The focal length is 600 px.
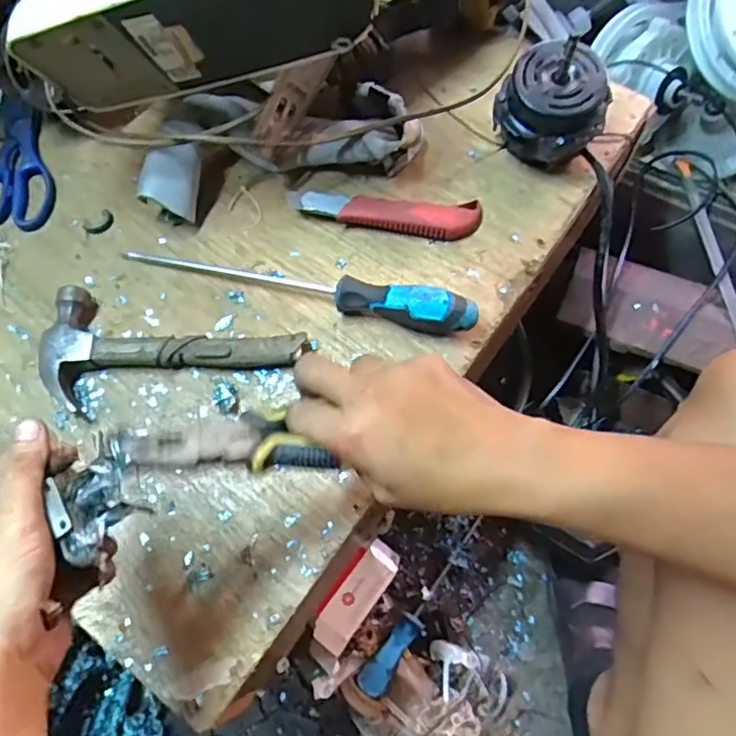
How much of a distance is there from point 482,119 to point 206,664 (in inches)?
19.79

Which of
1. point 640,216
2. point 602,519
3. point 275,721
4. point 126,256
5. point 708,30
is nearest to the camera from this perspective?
point 602,519

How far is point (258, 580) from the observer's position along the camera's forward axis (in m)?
0.416

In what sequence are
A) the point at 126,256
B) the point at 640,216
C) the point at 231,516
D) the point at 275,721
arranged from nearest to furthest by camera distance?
the point at 231,516 < the point at 126,256 < the point at 275,721 < the point at 640,216

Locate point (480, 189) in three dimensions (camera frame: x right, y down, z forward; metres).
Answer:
(0.100, -0.160, 0.537)

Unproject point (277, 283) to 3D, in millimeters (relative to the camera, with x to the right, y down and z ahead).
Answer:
(-76, -71, 508)

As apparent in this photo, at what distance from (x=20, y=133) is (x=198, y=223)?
0.204 m

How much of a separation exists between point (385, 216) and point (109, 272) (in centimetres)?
24.2

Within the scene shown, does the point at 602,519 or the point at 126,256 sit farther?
the point at 126,256

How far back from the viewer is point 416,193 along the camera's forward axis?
0.536 metres

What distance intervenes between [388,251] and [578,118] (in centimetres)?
18.4

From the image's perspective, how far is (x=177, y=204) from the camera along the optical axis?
19.99 inches

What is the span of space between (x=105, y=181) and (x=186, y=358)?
21.3 centimetres

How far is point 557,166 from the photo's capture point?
525 millimetres

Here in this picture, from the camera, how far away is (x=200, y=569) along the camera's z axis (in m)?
0.420

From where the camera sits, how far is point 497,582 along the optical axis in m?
0.718

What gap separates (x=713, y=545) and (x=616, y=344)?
385 millimetres

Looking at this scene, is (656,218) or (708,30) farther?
(656,218)

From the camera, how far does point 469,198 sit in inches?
20.76

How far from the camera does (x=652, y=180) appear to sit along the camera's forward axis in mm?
696

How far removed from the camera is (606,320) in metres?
0.647

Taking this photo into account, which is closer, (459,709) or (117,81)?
(117,81)

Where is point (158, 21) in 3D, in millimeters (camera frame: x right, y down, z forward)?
(-140, -231, 402)
